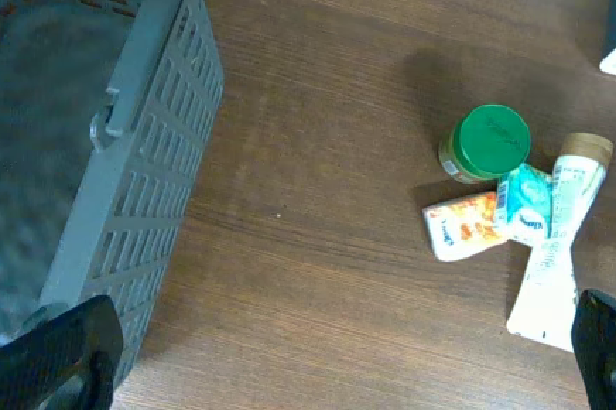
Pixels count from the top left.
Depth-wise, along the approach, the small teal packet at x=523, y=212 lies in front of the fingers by 31.0 cm.
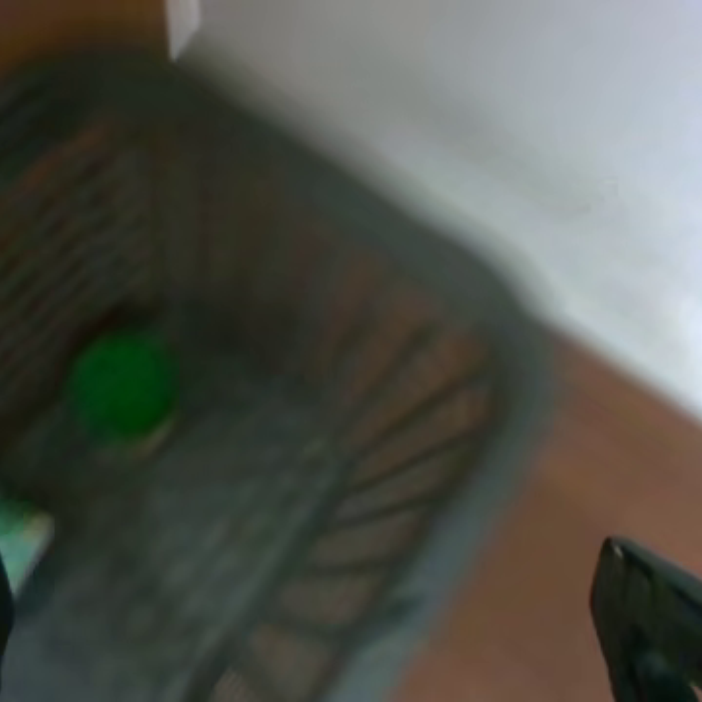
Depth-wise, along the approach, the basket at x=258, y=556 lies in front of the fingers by 28.8 cm.
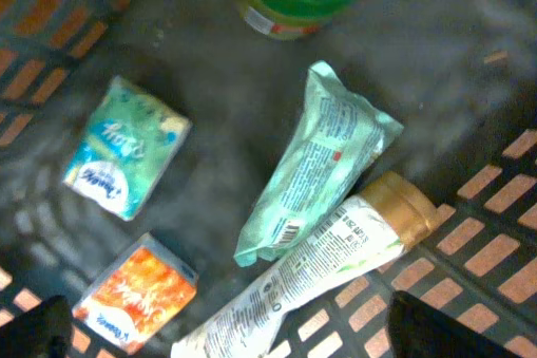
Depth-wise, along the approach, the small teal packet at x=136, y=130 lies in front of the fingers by 12.8 cm.
